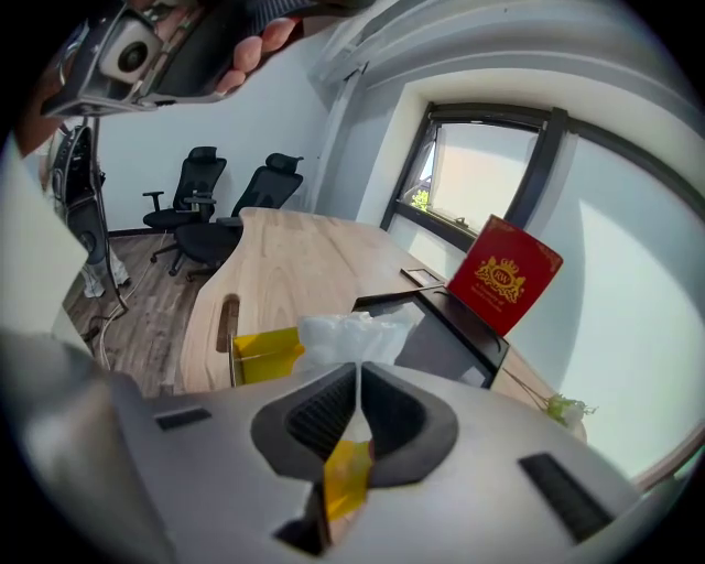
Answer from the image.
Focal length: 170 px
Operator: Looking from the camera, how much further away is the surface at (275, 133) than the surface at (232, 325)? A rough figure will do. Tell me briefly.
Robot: The surface at (275, 133) is farther from the camera than the surface at (232, 325) by 1.05 m.
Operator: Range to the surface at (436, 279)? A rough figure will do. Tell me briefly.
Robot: The surface at (436, 279) appears at a camera distance of 0.60 m.
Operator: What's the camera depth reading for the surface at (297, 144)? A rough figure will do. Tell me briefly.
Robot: The surface at (297, 144) is at a depth of 1.43 m.
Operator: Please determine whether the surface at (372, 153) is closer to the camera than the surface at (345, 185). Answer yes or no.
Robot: yes
